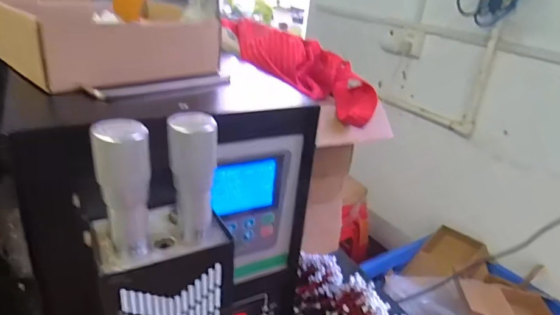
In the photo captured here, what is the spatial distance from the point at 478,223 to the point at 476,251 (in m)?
0.137

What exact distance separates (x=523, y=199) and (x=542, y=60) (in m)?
0.430

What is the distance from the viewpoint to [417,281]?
3.644ft

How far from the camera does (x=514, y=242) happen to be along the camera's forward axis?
1302 millimetres

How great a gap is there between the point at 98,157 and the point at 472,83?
130.3cm

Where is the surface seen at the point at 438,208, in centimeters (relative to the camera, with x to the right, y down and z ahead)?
(58.6, 19.0, 147.3)

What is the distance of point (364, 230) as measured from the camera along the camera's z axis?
4.605 ft

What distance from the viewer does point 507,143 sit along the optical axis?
48.73 inches

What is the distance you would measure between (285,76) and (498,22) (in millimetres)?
963

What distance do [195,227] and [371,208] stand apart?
150.5 cm

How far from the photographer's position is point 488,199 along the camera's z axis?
1340mm

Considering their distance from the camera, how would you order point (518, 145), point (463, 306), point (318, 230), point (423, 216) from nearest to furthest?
point (318, 230) → point (463, 306) → point (518, 145) → point (423, 216)

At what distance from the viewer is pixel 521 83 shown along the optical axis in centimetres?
115.2

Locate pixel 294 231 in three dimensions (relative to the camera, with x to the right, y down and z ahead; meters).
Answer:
(0.015, 0.075, 0.399)

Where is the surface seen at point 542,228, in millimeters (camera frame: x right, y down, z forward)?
(810, 219, 1229)

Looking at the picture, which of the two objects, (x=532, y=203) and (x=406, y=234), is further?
(x=406, y=234)

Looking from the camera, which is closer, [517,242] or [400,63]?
[517,242]

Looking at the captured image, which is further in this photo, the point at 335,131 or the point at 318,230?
the point at 318,230

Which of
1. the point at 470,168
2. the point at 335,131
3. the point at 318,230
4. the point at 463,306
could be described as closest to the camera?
the point at 335,131

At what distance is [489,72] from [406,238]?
0.705 meters

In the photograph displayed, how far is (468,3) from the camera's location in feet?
3.750

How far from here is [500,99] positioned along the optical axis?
1.207m

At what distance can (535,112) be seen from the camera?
45.34 inches
